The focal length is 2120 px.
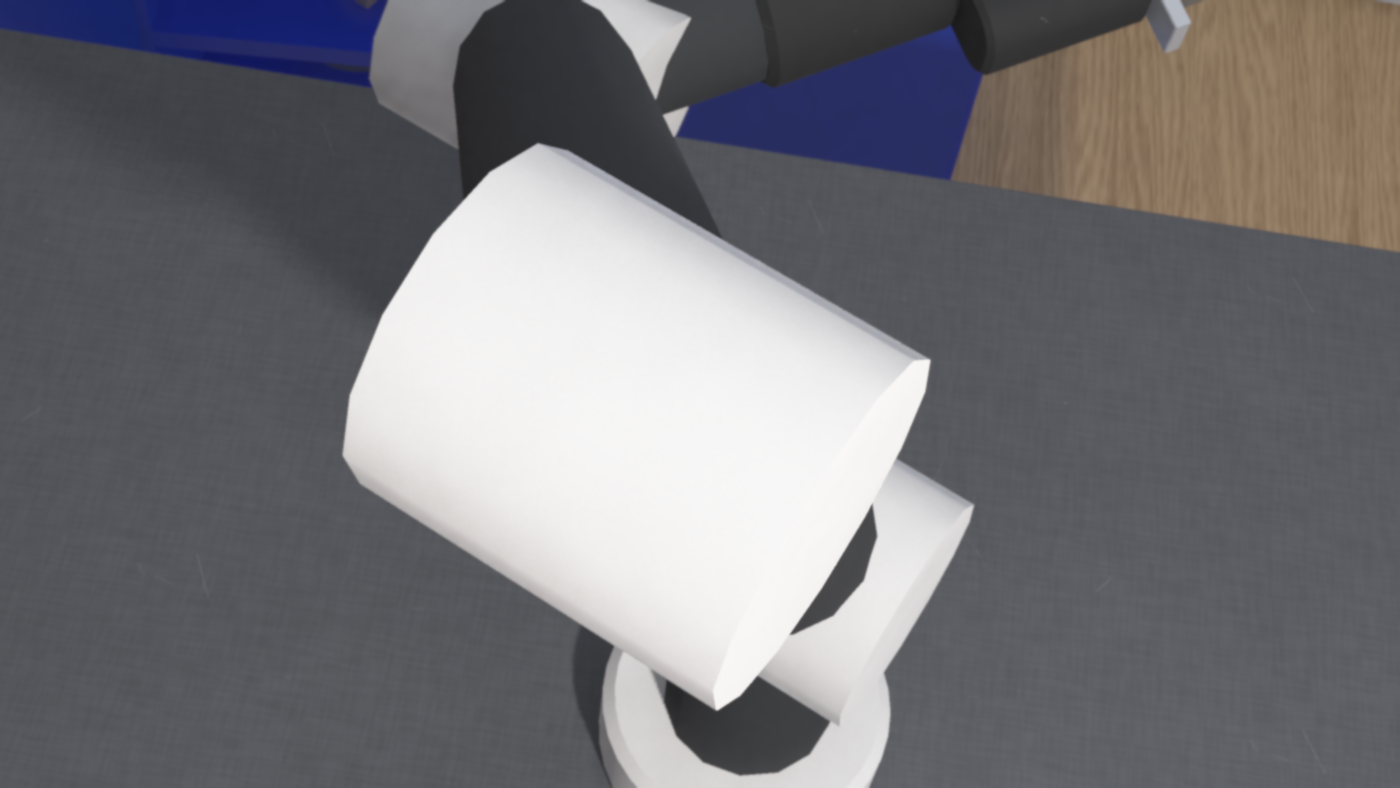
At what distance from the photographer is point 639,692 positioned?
73.1 centimetres

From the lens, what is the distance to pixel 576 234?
382 mm

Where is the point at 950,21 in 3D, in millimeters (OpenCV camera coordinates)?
(85, -126, 717)

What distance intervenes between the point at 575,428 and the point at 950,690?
438 millimetres

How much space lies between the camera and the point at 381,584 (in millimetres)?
782

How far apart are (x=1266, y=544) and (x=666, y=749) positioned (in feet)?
0.856

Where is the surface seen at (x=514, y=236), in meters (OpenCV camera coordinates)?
(-0.033, -0.028, 0.381)

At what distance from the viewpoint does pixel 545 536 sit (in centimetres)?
37.8

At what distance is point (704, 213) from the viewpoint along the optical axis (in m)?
0.479

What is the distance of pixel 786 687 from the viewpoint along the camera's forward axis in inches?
24.50

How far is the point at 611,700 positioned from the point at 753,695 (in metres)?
0.082

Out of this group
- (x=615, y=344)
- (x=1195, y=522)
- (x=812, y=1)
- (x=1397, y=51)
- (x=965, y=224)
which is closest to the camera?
(x=615, y=344)

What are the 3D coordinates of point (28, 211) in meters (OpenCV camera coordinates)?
(-0.270, -0.073, 0.855)

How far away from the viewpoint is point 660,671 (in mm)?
394

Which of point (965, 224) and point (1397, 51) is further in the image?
point (1397, 51)

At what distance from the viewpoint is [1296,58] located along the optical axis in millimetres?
1952

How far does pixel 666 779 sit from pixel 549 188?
36.7 centimetres

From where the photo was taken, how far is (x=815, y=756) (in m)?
0.724

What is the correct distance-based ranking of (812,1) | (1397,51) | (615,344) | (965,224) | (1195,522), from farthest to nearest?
(1397,51) > (965,224) > (1195,522) > (812,1) > (615,344)

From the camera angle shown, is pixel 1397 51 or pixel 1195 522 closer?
pixel 1195 522

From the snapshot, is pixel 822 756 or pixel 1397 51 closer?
pixel 822 756

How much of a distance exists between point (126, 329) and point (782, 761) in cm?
31.5

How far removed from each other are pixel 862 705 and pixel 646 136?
28.9cm
